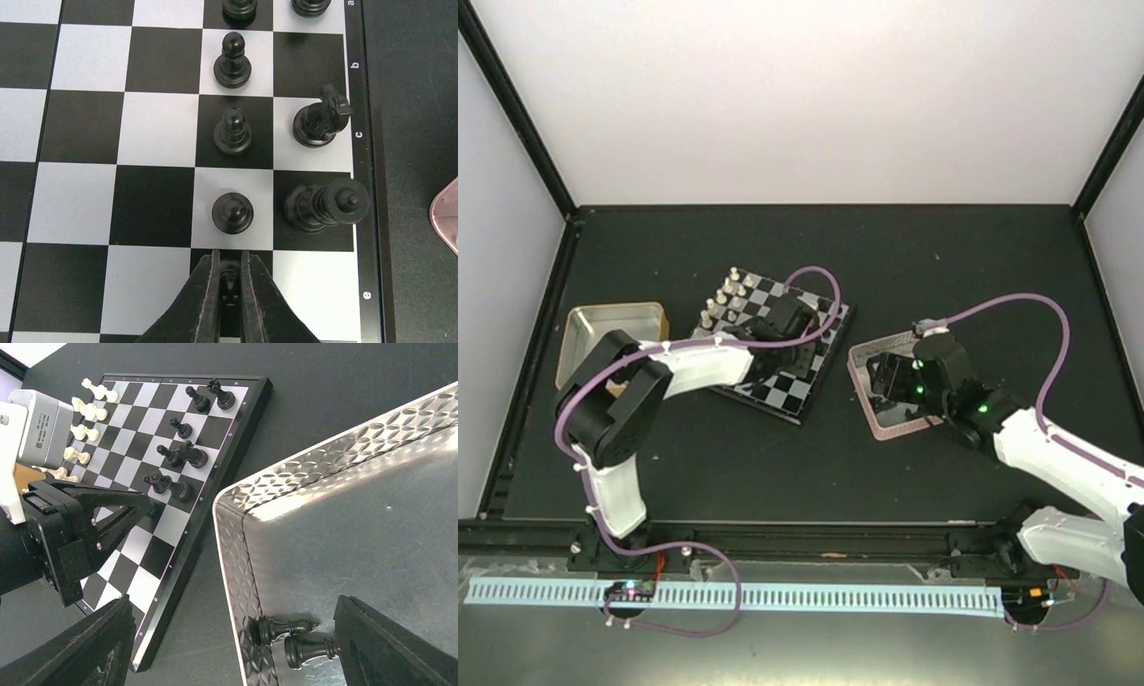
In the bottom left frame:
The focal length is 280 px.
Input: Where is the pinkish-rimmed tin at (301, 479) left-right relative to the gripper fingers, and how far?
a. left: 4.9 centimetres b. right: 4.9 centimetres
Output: b
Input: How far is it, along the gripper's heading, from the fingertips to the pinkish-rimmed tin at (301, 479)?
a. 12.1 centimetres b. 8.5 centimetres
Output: a
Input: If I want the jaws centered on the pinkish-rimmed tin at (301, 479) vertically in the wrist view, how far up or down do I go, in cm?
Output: up: 0.7 centimetres
